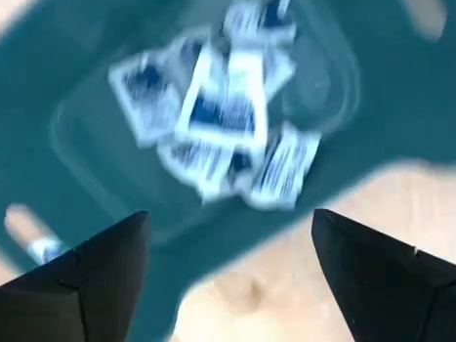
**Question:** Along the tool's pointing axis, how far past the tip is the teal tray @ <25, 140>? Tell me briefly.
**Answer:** 71 mm from the fingertips.

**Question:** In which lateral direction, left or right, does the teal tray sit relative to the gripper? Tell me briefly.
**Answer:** For the teal tray, it's left.

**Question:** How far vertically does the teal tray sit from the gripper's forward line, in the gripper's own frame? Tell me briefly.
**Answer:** Roughly 9 mm up.

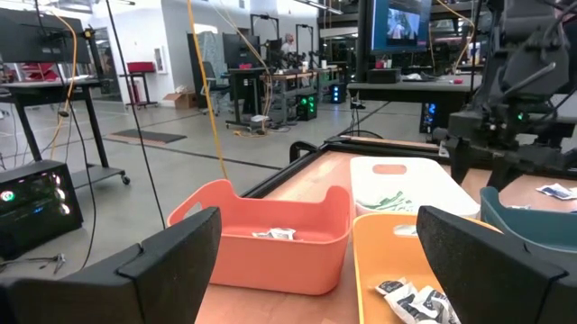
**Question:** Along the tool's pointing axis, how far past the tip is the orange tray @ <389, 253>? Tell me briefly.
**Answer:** 178 mm from the fingertips.

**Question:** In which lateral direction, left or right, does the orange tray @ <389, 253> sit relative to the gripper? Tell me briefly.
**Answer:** For the orange tray @ <389, 253>, it's right.

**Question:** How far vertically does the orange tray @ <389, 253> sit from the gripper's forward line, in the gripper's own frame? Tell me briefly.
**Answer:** Roughly 151 mm down.

